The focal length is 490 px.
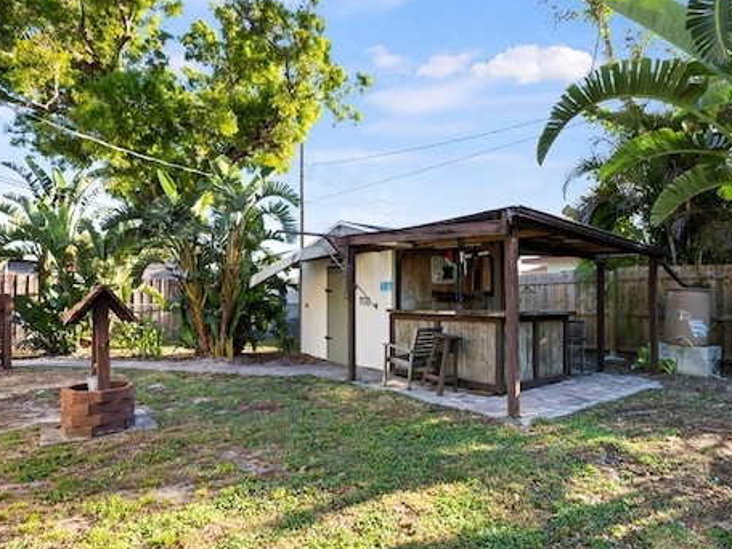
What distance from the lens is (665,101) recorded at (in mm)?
4079

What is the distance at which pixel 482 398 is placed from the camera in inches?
257

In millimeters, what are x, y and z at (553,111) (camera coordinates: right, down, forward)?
(1615, -1401, 4288)

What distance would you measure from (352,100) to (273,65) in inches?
112

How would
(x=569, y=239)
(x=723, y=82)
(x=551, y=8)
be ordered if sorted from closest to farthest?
(x=723, y=82) → (x=569, y=239) → (x=551, y=8)

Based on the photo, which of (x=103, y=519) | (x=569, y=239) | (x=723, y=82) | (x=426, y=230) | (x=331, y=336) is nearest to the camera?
(x=103, y=519)

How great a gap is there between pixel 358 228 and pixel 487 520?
21.7ft

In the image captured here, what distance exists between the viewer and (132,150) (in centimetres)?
1210

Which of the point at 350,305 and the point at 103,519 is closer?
the point at 103,519

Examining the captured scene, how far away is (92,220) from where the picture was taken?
38.0 ft

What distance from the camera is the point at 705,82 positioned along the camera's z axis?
13.6 feet

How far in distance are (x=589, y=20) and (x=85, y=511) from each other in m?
15.0

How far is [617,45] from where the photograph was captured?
1321 centimetres

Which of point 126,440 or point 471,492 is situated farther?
point 126,440

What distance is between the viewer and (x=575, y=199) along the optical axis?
1087 cm

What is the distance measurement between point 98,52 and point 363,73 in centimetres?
717

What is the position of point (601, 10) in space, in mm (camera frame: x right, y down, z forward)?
(5957, -6668, 12668)

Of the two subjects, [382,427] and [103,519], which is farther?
[382,427]

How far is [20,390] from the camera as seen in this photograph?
6.89m

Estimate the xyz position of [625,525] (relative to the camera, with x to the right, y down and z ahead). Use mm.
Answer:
(1612, 1565, 2989)

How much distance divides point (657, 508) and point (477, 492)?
3.85 feet

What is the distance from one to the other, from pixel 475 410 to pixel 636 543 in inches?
122

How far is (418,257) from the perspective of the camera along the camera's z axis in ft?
29.3
